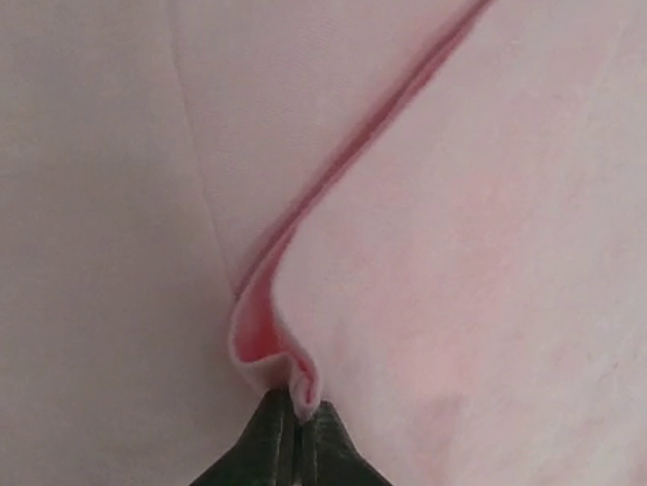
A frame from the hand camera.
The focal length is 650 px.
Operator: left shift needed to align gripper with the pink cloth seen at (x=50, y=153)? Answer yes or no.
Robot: Yes.
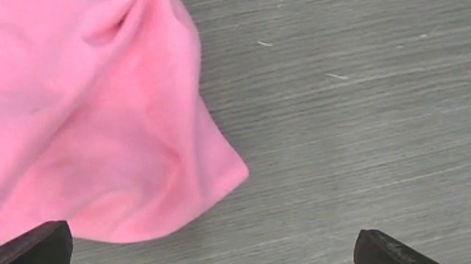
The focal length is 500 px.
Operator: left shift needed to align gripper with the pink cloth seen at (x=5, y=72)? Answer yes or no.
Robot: Yes.
